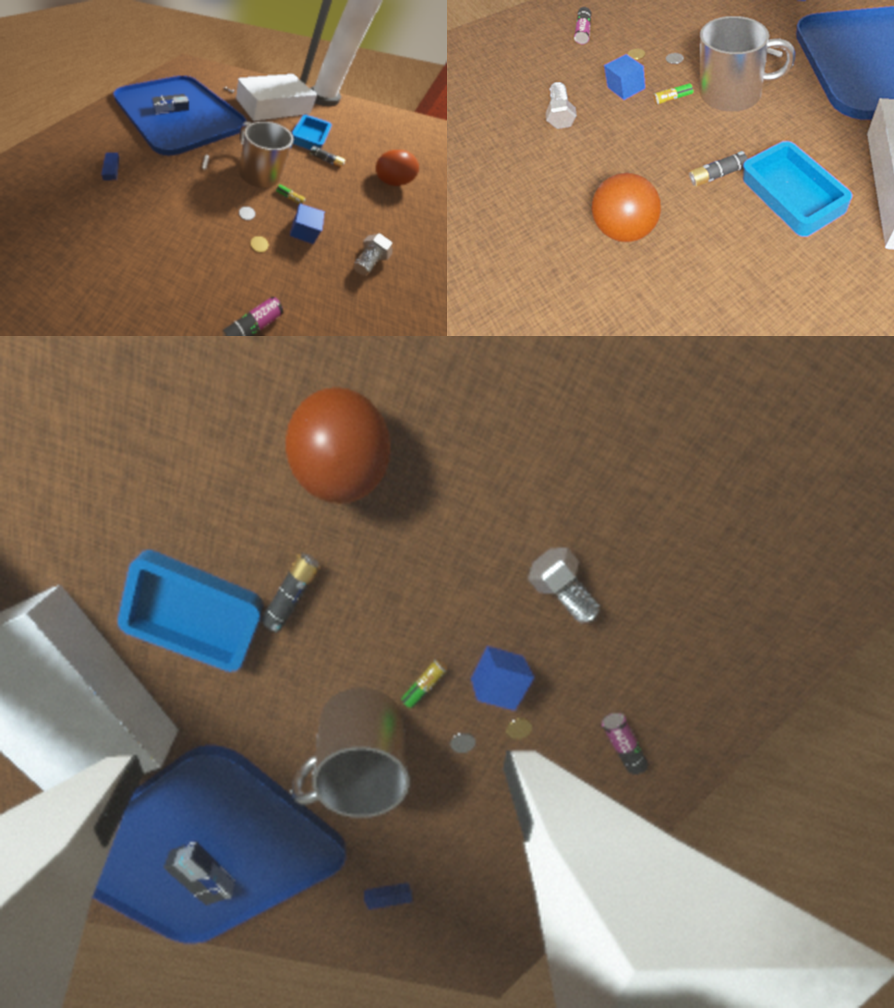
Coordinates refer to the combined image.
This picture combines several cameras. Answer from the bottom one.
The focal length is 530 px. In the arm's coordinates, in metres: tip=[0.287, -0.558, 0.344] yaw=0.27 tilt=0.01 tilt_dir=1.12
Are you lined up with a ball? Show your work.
Ball: pixel (339, 446)
Where the gripper would land: (352, 465)
Gap right in the picture ≈ -0.008 m
Gap up in the picture ≈ 0.010 m
Picture right, in the arm's axes = (cos(yaw), sin(yaw)) = (cos(0.27), sin(0.27)) = (0.964, 0.267)
Picture up, in the arm's axes = (-sin(yaw), cos(yaw)) = (-0.267, 0.964)
Move = gap right × picture right + gap up × picture up = -0.008 × (0.964, 0.267) + 0.010 × (-0.267, 0.964) = (-0.010, 0.008) m
Target = tip + move = (0.287, -0.558) + (-0.010, 0.008) = (0.277, -0.550) m
Length of the move = √((-0.010)² + 0.008²) = 0.013 m
Lined up (within 0.02 m)? 0.013 < 0.02, so yes
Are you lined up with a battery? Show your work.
Battery: pixel (291, 592)
Where the gripper would land: (352, 465)
Gap right in the picture ≈ -0.052 m
Gap up in the picture ≈ -0.100 m
Picture right, in the arm's axes = (cos(yaw), sin(yaw)) = (cos(0.27), sin(0.27)) = (0.964, 0.267)
Picture up, in the arm's axes = (-sin(yaw), cos(yaw)) = (-0.267, 0.964)
Move = gap right × picture right + gap up × picture up = -0.052 × (0.964, 0.267) + (-0.100) × (-0.267, 0.964) = (-0.023, -0.110) m
Target = tip + move = (0.287, -0.558) + (-0.023, -0.110) = (0.264, -0.668) m
Length of the move = √((-0.023)² + (-0.110)²) = 0.112 m
Lined up (within 0.02 m)? 0.112 ≥ 0.02, so no
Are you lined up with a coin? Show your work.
Coin: pixel (463, 743)
Where the gripper would land: (352, 465)
Gap right in the picture ≈ 0.099 m
Gap up in the picture ≈ -0.268 m
Picture right, in the arm's axes = (cos(yaw), sin(yaw)) = (cos(0.27), sin(0.27)) = (0.964, 0.267)
Picture up, in the arm's axes = (-sin(yaw), cos(yaw)) = (-0.267, 0.964)
Move = gap right × picture right + gap up × picture up = 0.099 × (0.964, 0.267) + (-0.268) × (-0.267, 0.964) = (0.167, -0.232) m
Target = tip + move = (0.287, -0.558) + (0.167, -0.232) = (0.454, -0.790) m
Length of the move = √(0.167² + (-0.232)²) = 0.286 m
Lined up (within 0.02 m)? 0.286 ≥ 0.02, so no
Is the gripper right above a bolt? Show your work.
Bolt: pixel (561, 581)
Where the gripper would land: (352, 465)
Gap right in the picture ≈ 0.153 m
Gap up in the picture ≈ -0.089 m
Picture right, in the arm's axes = (cos(yaw), sin(yaw)) = (cos(0.27), sin(0.27)) = (0.964, 0.267)
Picture up, in the arm's axes = (-sin(yaw), cos(yaw)) = (-0.267, 0.964)
Move = gap right × picture right + gap up × picture up = 0.153 × (0.964, 0.267) + (-0.089) × (-0.267, 0.964) = (0.171, -0.045) m
Target = tip + move = (0.287, -0.558) + (0.171, -0.045) = (0.458, -0.603) m
Length of the move = √(0.171² + (-0.045)²) = 0.177 m
Lined up (within 0.02 m)? 0.177 ≥ 0.02, so no
